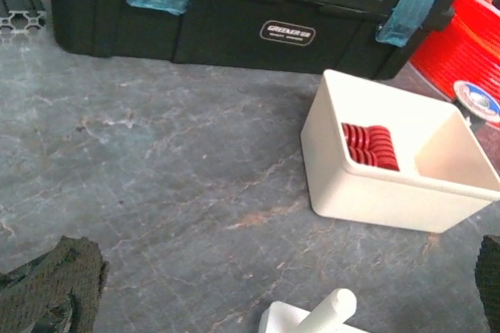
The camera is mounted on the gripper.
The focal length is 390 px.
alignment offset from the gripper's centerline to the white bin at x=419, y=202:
right 9.7 cm; down 10.5 cm
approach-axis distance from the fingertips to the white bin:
18.4 cm
